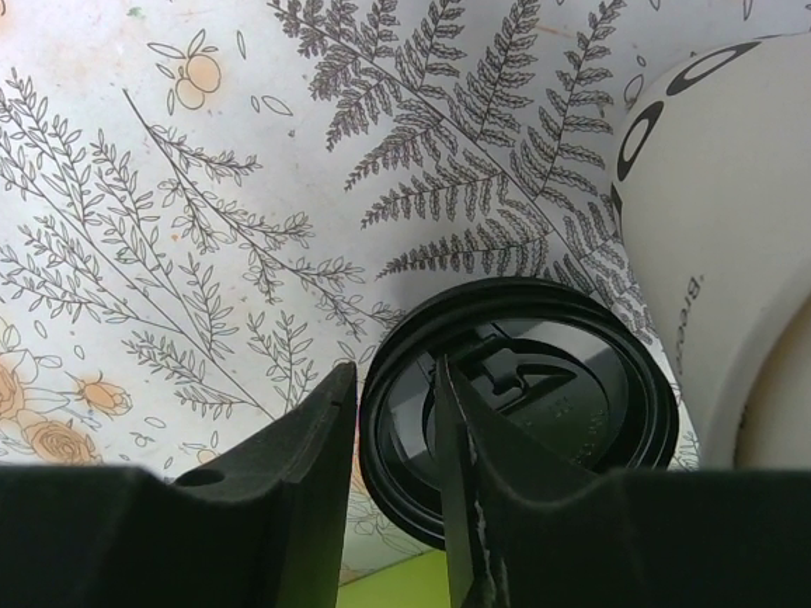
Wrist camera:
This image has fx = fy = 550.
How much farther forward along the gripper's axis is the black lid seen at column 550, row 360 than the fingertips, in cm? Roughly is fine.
1 centimeter.
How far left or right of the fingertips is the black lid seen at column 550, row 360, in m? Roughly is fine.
Right by 0.05 meters.
